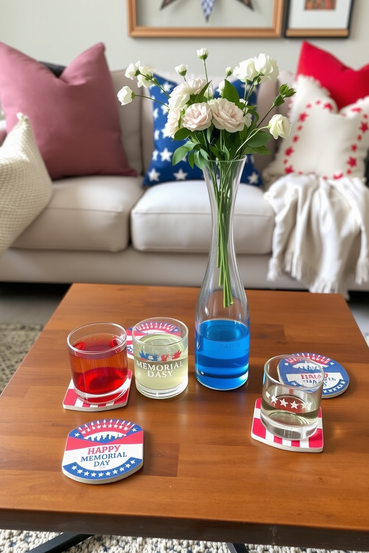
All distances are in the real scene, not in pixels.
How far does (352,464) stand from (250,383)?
0.73 feet

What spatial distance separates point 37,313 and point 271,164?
1202 millimetres

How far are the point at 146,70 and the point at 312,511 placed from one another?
657 millimetres

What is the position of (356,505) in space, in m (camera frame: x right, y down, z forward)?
(0.22, 0.29, 0.60)

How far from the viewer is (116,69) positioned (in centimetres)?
254

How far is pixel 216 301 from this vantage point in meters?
0.79

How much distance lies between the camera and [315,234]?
5.76 feet

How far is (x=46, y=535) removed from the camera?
963 millimetres

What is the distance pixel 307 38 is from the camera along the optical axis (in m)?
2.54

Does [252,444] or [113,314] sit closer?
[252,444]

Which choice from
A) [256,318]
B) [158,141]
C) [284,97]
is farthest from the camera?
[158,141]

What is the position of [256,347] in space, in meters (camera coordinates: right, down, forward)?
(0.14, 0.14, 0.94)

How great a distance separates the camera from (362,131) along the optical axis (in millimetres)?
1967

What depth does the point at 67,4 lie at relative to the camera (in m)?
2.56

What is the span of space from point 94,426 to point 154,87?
1694 mm

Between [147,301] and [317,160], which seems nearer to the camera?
[147,301]

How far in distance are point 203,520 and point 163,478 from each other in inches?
3.2

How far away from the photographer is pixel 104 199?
5.85 ft

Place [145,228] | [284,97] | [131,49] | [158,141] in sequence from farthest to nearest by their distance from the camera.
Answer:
[131,49], [158,141], [145,228], [284,97]

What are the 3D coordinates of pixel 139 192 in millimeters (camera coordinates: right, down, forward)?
(-189, -353, 1980)

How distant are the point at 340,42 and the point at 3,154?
1900 millimetres

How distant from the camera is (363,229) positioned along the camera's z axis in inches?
67.1

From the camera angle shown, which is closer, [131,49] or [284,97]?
[284,97]
